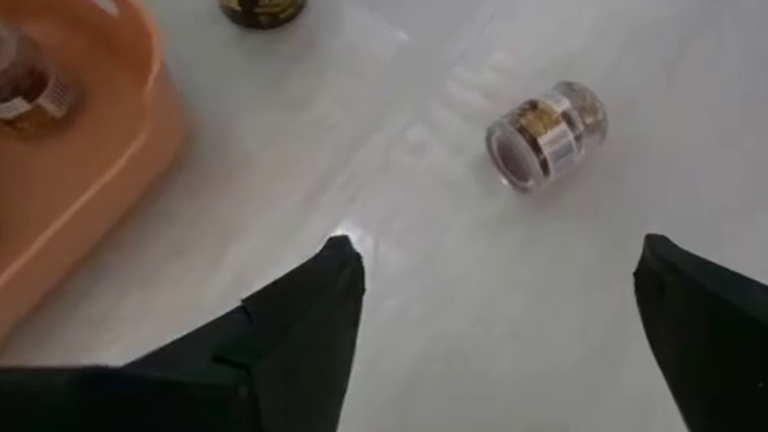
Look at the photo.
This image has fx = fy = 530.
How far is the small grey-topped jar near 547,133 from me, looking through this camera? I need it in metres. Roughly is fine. Its depth is about 0.25 metres.
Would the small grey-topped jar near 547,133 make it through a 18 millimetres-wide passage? nope
